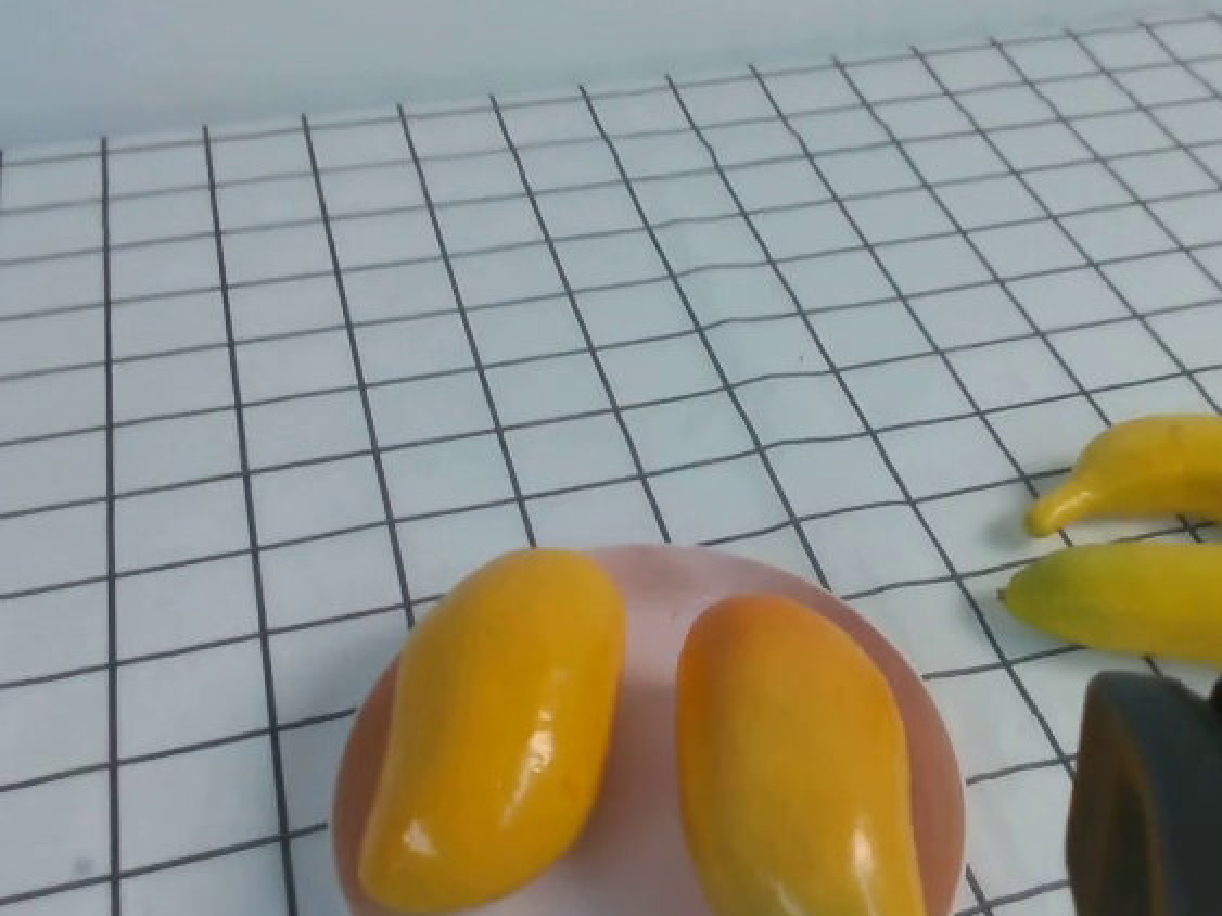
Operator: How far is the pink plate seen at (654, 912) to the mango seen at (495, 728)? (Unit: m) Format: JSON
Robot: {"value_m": 0.074}
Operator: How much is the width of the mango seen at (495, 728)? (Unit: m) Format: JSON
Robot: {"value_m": 0.061}
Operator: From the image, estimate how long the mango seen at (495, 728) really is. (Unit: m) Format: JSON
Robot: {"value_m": 0.107}
